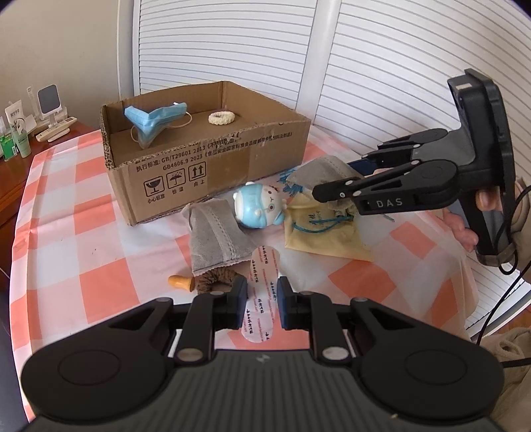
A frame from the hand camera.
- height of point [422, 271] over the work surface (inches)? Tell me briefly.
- Its height is 0.0 inches.
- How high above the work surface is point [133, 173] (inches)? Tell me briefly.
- Its height is 2.6 inches.
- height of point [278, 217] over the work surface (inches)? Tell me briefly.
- Its height is 0.7 inches.
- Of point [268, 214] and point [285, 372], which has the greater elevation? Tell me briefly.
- It's point [285, 372].
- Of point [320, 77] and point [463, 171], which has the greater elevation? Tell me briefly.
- It's point [463, 171].
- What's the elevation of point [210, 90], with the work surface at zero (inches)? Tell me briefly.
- Its height is 2.0 inches.
